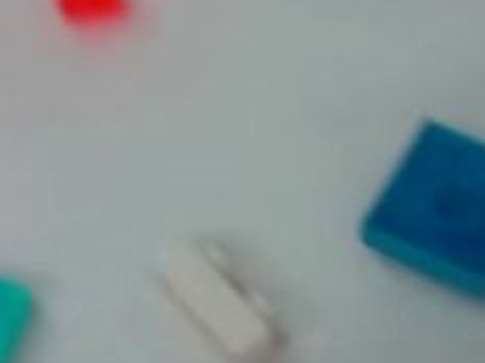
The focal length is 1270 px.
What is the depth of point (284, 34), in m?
0.305
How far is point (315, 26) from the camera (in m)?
0.306
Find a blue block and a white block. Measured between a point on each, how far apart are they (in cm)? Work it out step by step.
Blue block: pixel (460, 202), depth ≈ 26.9 cm
White block: pixel (208, 292), depth ≈ 26.6 cm
Difference across the image ≈ 5.7 cm
Depth difference = 26.9 − 26.6 = 0.3 cm
Distance = √(difference across the image² + depth difference²) = √(5.7² + 0.3²) = 5.7 cm
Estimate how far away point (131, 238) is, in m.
0.281
